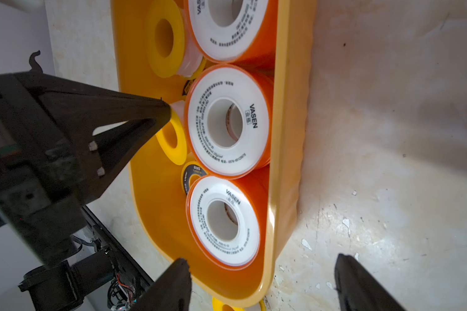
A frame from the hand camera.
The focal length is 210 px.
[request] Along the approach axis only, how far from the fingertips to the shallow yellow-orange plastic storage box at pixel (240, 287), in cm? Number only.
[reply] 3.3
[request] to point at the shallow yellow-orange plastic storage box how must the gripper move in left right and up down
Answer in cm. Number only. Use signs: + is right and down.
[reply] (-1.8, 6.6)
